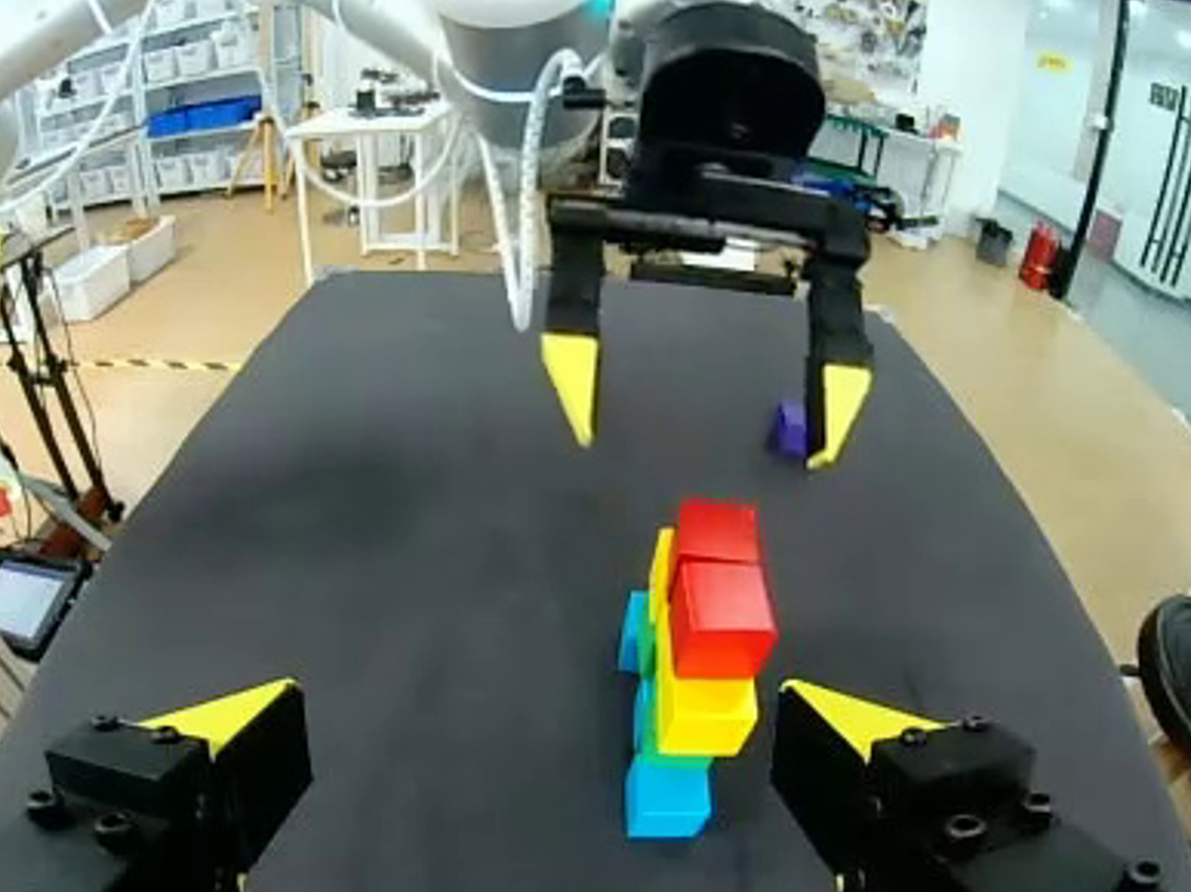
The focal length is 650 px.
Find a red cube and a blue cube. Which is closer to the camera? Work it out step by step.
Red cube: pixel (718, 607), depth ≈ 20.7 cm
Blue cube: pixel (663, 785), depth ≈ 24.0 cm
Comparison: 20.7 < 24.0
Closer to the camera: red cube
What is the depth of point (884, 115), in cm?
373.2
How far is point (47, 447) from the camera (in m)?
1.246
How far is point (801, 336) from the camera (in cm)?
65.0
